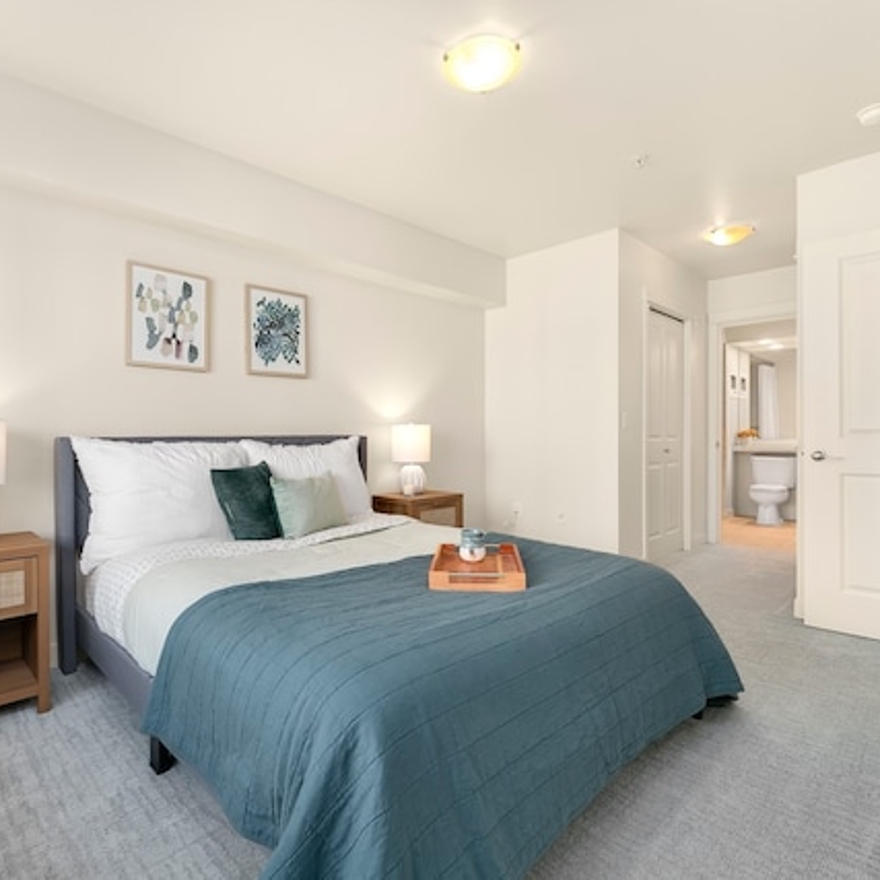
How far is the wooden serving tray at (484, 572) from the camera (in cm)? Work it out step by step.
Endpoints: (428, 571), (526, 571)
Physical span ≈ 32.7 cm
Span in pixels = 526 - 428 = 98 px
Focal length ≈ 570 px
Distance = focal length × physical span / span in pixels = 570 × 32.7 / 98 = 190.2 cm
